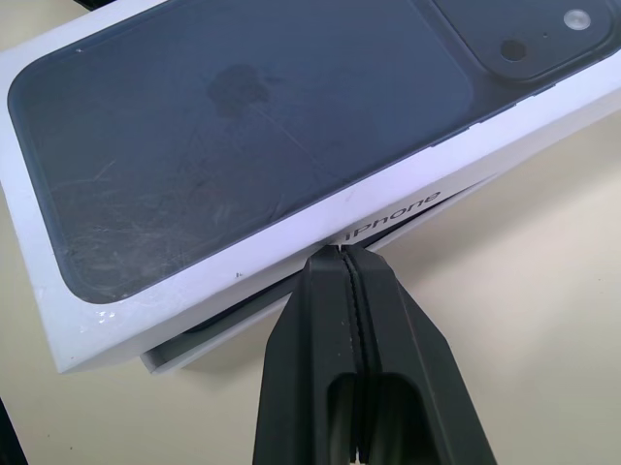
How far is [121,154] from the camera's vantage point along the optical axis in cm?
10.0

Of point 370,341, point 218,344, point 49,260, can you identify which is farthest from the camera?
point 218,344

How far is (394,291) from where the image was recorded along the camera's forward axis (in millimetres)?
74

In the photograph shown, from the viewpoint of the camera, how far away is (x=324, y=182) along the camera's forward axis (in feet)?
0.311

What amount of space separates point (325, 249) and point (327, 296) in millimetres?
24

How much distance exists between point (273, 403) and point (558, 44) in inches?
4.53

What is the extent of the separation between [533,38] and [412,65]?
3.4 centimetres

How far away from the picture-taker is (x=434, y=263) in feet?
0.453

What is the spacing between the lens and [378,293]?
7.2 centimetres

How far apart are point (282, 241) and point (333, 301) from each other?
25 mm

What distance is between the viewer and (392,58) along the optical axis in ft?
0.336

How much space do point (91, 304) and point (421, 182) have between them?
82 millimetres

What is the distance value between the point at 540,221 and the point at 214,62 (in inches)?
4.90

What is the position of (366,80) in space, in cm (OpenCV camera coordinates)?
(1.6, -4.0, 10.1)

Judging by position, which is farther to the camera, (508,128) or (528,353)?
(528,353)

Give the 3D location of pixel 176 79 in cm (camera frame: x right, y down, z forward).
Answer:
(-3.5, -4.2, 10.4)

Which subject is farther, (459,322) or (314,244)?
(459,322)

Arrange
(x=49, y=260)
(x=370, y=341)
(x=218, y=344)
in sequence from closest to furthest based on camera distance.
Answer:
(x=370, y=341), (x=49, y=260), (x=218, y=344)

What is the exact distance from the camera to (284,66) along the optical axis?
0.342 feet

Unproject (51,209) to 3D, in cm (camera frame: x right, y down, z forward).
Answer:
(-6.3, -0.6, 9.4)

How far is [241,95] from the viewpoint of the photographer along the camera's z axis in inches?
4.04

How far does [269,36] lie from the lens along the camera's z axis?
0.350 feet
